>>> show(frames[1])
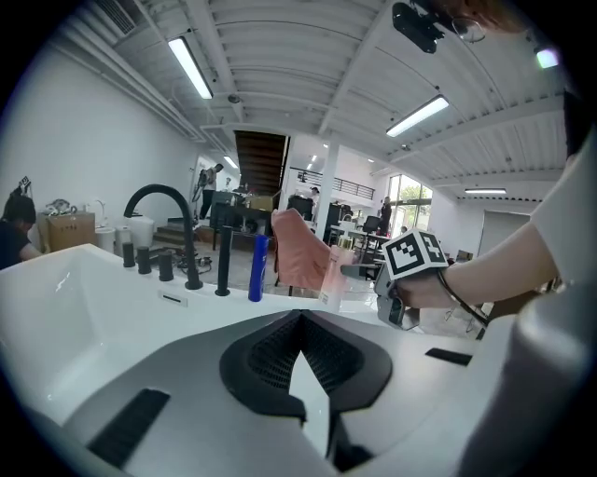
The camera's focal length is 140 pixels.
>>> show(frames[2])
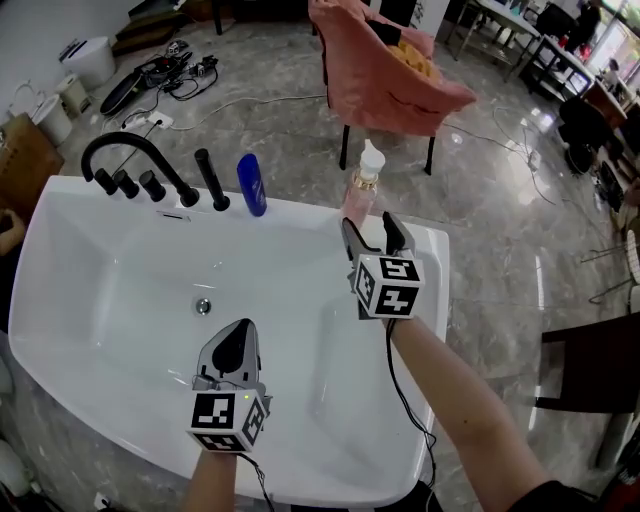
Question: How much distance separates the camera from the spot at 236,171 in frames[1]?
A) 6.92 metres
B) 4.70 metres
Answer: B

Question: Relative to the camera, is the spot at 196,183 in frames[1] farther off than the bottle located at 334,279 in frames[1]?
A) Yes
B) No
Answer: A

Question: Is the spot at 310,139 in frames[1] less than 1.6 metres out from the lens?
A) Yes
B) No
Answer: B

